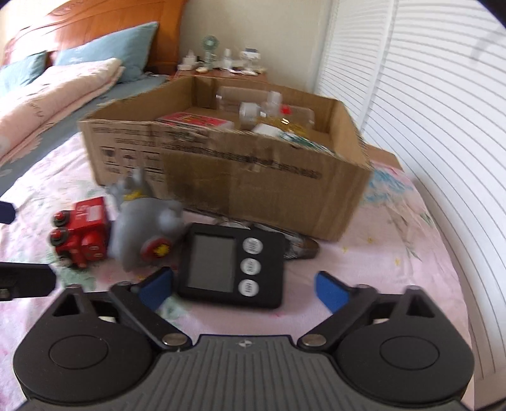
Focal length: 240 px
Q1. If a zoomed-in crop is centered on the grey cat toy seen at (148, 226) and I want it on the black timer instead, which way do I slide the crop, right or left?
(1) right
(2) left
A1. (1) right

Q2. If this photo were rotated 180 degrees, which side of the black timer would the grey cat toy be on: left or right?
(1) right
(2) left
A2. (1) right

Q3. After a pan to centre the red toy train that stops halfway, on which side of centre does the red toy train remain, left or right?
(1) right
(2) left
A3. (2) left

